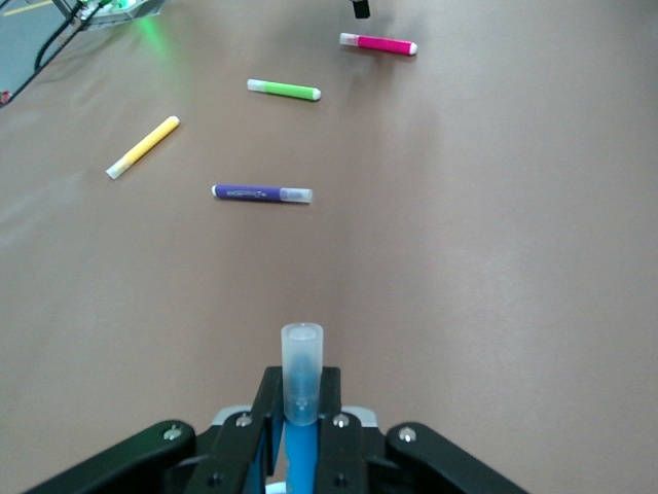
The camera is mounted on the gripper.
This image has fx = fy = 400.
Q: Which is nearer to the camera, would you say: the spot at [88, 347] or the blue barrel at pixel [300, 457]?
A: the blue barrel at pixel [300, 457]
Q: depth of the spot at [409, 396]
I need it in centimeters.
A: 31.3 cm
Q: Which one is closer up, the spot at [186, 145] or the spot at [511, 171]?
A: the spot at [511, 171]
Q: Is the spot at [524, 202] set back farther from the camera than the spot at [580, 374]? Yes or no?
A: yes
